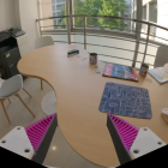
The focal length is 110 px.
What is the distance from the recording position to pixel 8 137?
70 millimetres

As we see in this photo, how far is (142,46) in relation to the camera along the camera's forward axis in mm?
1790

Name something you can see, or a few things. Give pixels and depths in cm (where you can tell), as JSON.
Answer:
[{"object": "cup", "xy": [94, 59], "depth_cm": 89.0}, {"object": "patterned mat", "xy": [125, 99], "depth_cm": 57.8}, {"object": "white chair", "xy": [4, 84], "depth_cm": 119.1}, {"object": "mouse", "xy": [167, 115]}, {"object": "laptop", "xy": [163, 72], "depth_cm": 77.6}, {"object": "table", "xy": [79, 123], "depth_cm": 47.4}]

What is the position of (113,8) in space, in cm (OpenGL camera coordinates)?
(59.7, 146.6, -162.5)

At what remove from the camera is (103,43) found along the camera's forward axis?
6.916 feet

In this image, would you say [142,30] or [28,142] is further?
[142,30]

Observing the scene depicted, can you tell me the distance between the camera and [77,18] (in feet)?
6.725

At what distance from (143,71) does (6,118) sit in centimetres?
190.3

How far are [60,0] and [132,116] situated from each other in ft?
9.190

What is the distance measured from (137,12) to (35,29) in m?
2.523

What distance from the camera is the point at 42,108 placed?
57.98 inches

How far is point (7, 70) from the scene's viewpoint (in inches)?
65.77

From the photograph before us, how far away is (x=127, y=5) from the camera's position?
4.798 feet

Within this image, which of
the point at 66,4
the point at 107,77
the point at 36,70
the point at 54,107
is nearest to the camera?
the point at 107,77

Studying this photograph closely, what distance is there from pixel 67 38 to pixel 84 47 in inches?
19.45

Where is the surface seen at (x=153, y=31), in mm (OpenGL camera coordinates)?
(1362, 984, -1520)

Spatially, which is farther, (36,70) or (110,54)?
(110,54)

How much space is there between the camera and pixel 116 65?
89.0 cm
